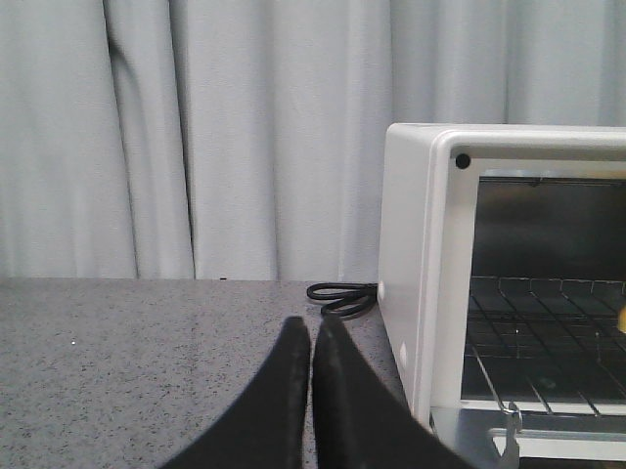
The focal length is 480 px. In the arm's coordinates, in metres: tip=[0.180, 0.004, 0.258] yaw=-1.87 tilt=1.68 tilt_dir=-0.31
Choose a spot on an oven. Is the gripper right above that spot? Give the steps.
Oven: at (503, 263)
Spot straight below the gripper: below the image
Offset right in the image ≈ 0.164 m
Offset up in the image ≈ 0.293 m
Image right, in the arm's axes = (cos(yaw), sin(yaw)) = (cos(-1.87), sin(-1.87)) = (-0.295, -0.956)
Image up, in the arm's axes = (-sin(yaw), cos(yaw)) = (0.956, -0.295)
Move = offset right × image right + offset up × image up = 0.164 × (-0.295, -0.956) + 0.293 × (0.956, -0.295) = (0.232, -0.243) m
Target = tip + move = (0.180, 0.004) + (0.232, -0.243) = (0.412, -0.239) m
Distance to move = √(0.232² + (-0.243)²) = 0.336 m
Lined up (within 0.02 m)? 0.336 ≥ 0.02, so no
